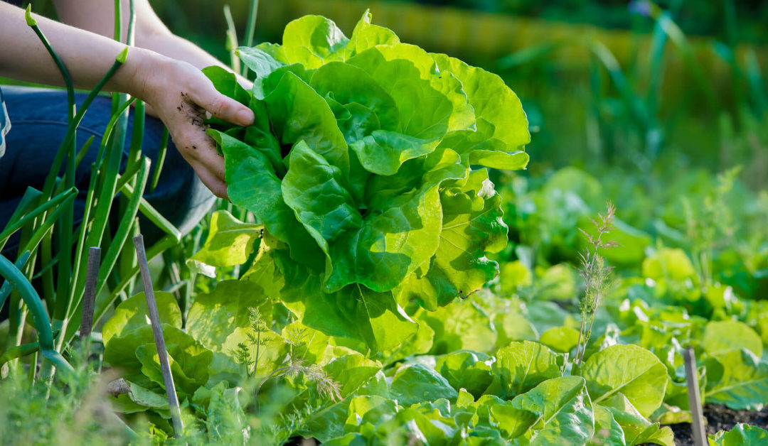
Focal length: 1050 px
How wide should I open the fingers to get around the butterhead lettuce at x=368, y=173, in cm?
approx. 28.5 centimeters

